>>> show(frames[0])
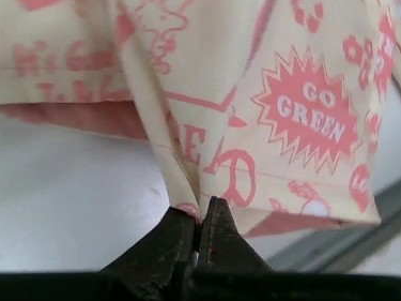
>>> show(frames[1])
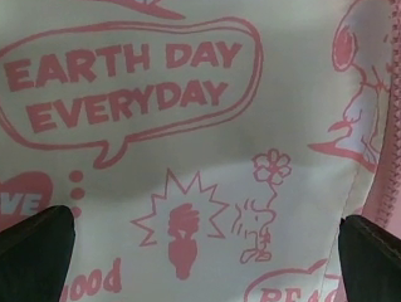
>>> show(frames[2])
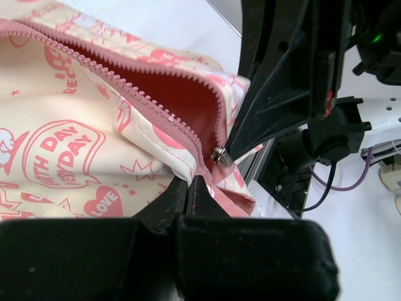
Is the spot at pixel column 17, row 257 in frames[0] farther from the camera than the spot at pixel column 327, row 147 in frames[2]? No.
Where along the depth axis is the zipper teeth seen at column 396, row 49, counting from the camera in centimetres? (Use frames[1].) 16.5
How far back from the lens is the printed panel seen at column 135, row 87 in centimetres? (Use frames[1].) 14.4
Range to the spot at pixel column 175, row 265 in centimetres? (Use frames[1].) 17.5
